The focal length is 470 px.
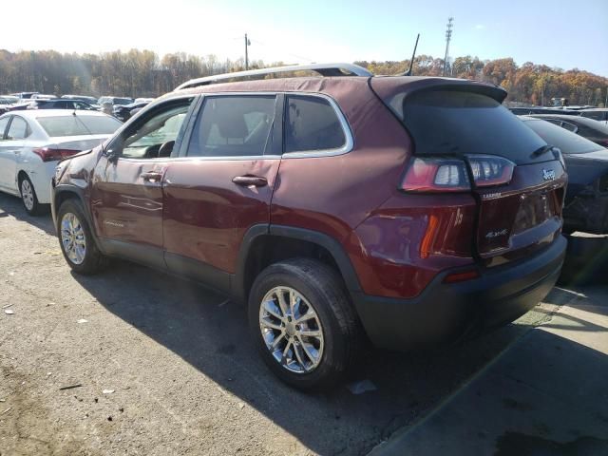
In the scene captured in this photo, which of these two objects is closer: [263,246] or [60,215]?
[263,246]

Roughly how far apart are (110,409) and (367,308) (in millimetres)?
1573

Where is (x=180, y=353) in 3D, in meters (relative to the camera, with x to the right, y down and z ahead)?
(-0.86, 0.88, 3.30)

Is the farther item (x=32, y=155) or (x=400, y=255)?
(x=32, y=155)

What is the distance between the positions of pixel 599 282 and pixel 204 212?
3.95 meters

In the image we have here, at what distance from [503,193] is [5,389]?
308 centimetres

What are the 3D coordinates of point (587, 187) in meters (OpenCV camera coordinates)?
(2.89, -0.41, 4.82)

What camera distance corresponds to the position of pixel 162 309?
159 inches

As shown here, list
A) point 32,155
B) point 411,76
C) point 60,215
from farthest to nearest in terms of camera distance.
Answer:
point 32,155, point 60,215, point 411,76

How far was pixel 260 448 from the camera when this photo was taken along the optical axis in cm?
240

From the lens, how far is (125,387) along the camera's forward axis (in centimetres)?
290

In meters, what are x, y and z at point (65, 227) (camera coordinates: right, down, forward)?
(-2.43, 0.00, 4.81)

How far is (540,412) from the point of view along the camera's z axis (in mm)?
2668

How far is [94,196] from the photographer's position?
425cm

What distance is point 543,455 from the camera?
7.66 feet

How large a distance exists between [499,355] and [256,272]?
1.77 metres

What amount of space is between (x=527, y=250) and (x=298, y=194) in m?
1.32

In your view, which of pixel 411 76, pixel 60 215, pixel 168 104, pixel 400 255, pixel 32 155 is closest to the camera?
pixel 400 255

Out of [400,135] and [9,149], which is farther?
[9,149]

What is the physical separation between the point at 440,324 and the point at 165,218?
217 centimetres

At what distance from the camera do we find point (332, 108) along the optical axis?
2721mm

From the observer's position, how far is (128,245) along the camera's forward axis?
158 inches

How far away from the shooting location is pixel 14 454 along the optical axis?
2350mm
